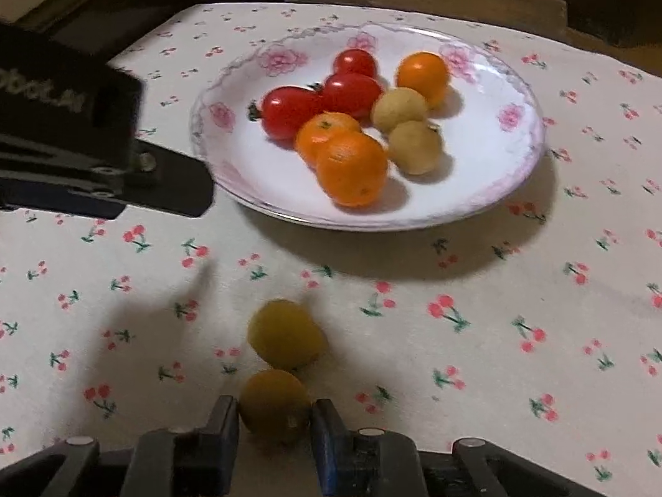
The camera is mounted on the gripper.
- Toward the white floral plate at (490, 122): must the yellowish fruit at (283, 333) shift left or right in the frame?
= right
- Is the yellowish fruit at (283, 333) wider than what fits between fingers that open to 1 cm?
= Yes.
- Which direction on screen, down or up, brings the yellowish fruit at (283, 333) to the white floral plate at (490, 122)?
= up
